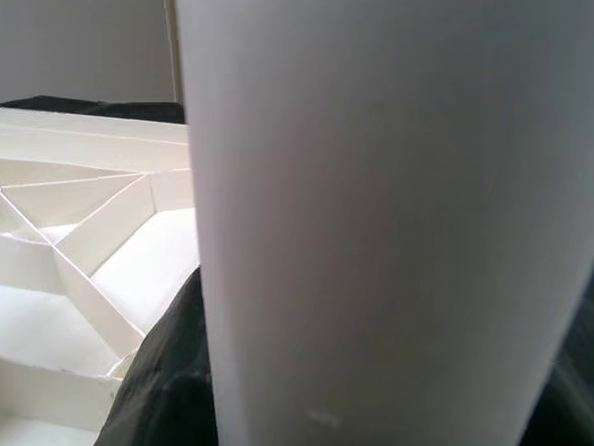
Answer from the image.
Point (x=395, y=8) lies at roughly 4.0 cm from the camera.
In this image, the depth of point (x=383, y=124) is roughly 4.4 cm.
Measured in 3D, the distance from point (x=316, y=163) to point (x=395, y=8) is 1.8 cm.
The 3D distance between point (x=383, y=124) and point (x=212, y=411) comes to 4.7 cm.
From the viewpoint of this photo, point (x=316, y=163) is 4.7 cm away.
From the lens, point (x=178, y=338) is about 6.1 cm away.
